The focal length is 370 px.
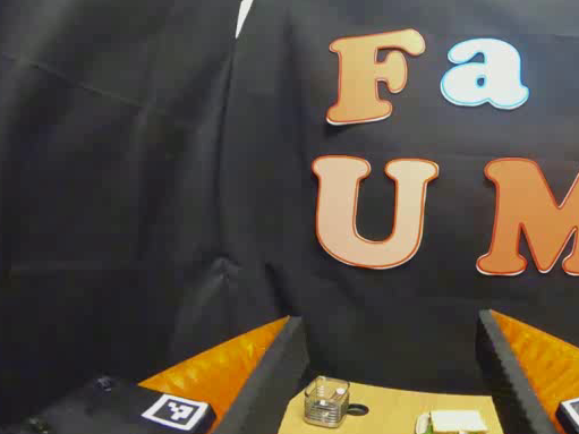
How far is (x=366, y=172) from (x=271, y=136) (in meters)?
0.294

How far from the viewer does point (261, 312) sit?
94.0 cm

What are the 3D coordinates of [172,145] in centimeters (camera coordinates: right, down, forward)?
(-27.5, -17.1, 79.3)

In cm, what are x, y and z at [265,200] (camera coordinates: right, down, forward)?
(-6.4, -4.9, 96.4)

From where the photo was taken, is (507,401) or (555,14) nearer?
(507,401)

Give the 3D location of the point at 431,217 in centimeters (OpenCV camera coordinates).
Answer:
(32.6, 0.6, 79.7)

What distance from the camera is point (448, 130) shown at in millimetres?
777

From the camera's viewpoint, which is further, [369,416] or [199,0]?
[199,0]

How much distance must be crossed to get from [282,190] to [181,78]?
1.375ft

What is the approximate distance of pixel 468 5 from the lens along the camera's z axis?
29.31 inches

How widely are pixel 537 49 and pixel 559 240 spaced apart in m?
0.565

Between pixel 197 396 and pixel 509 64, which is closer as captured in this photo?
pixel 197 396

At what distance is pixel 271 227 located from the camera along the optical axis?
96.5cm

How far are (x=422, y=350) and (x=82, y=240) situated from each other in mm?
783

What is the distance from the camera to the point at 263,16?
39.12 inches

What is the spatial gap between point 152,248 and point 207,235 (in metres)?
0.198

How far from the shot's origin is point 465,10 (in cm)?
74.9

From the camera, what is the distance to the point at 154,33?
0.690 m

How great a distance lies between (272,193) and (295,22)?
60.6 centimetres

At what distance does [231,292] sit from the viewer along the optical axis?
3.094ft

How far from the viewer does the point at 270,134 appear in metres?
0.967
